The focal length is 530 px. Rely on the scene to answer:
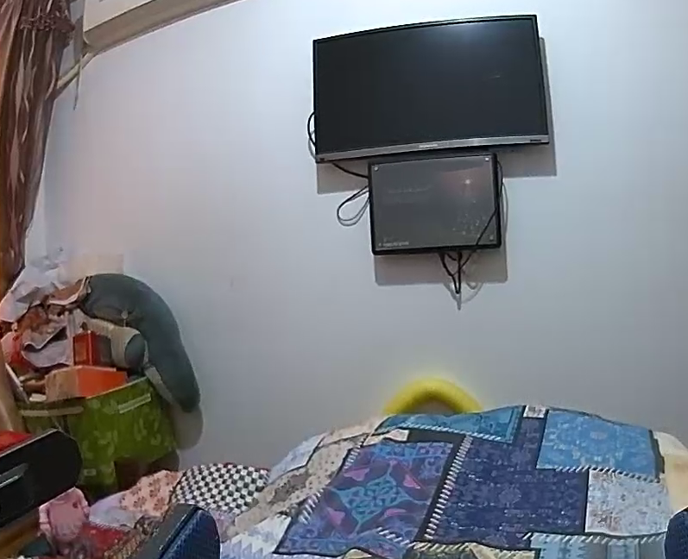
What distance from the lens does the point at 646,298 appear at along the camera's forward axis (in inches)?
57.20

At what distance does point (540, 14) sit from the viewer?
1523mm

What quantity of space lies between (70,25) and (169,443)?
1940mm

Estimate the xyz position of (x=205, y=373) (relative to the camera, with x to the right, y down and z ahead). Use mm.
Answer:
(-514, 327, 1907)

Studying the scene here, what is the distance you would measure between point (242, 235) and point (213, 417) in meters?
0.669

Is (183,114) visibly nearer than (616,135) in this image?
No

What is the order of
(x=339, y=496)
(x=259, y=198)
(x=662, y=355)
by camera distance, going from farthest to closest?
(x=259, y=198)
(x=662, y=355)
(x=339, y=496)

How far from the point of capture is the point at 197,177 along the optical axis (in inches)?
74.86

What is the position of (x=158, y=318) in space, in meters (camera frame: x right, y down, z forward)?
(-0.662, 0.119, 1.821)

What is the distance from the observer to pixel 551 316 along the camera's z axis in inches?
60.89

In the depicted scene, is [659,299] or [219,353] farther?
[219,353]

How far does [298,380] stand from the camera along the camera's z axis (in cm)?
179.9

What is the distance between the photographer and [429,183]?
1571 millimetres

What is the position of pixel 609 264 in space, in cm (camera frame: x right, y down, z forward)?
(79.9, -6.5, 148.6)

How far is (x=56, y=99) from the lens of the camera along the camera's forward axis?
214.5 centimetres

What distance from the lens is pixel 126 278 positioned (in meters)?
1.896

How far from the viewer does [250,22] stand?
1.832m

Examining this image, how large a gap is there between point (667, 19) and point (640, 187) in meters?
0.624

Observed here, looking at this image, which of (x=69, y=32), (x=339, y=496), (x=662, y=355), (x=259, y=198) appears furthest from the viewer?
(x=69, y=32)

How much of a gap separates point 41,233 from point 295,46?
4.432 feet

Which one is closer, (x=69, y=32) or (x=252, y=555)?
(x=252, y=555)

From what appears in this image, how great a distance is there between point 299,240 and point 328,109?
1.442 ft

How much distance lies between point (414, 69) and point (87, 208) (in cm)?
141.3
